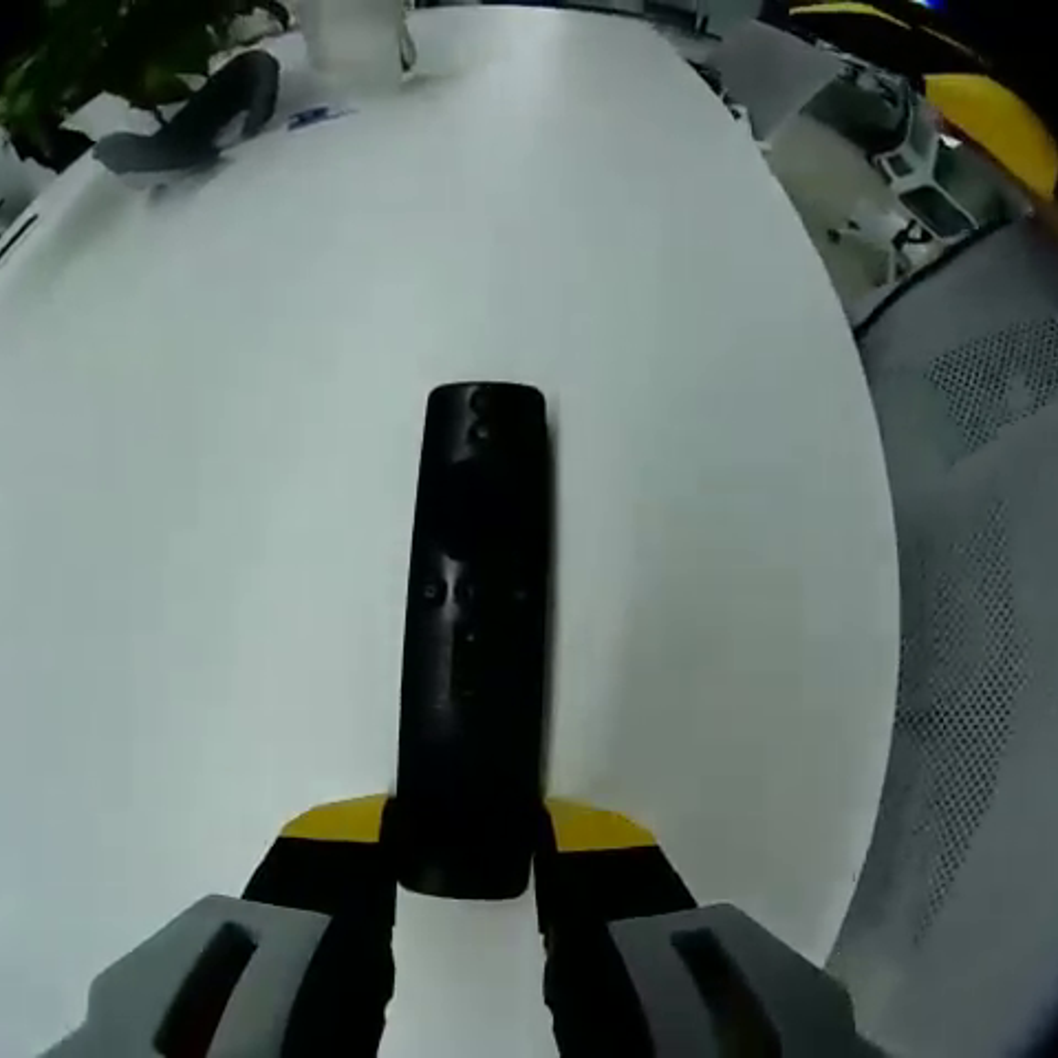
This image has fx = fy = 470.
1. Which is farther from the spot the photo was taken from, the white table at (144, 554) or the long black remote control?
the white table
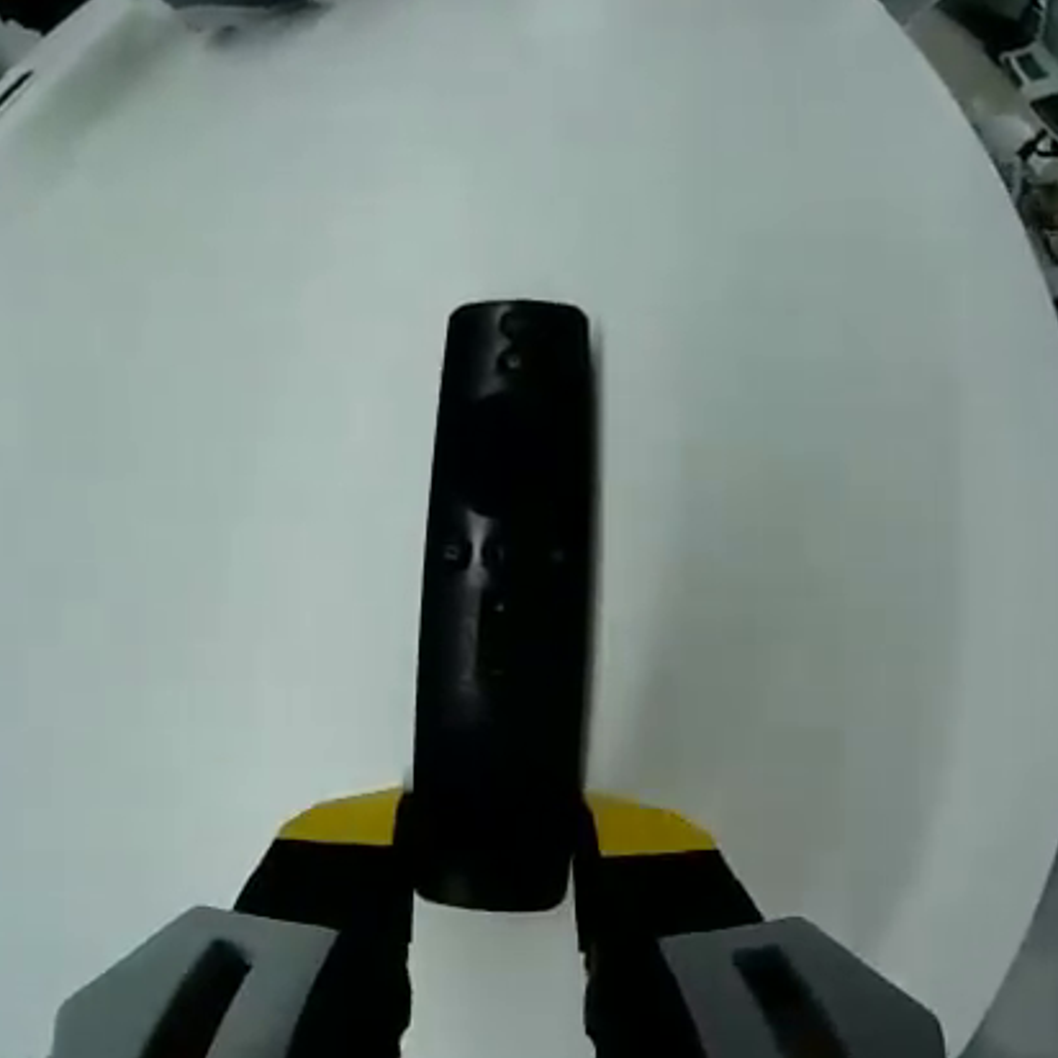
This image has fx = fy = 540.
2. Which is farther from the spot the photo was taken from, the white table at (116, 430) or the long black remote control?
the white table
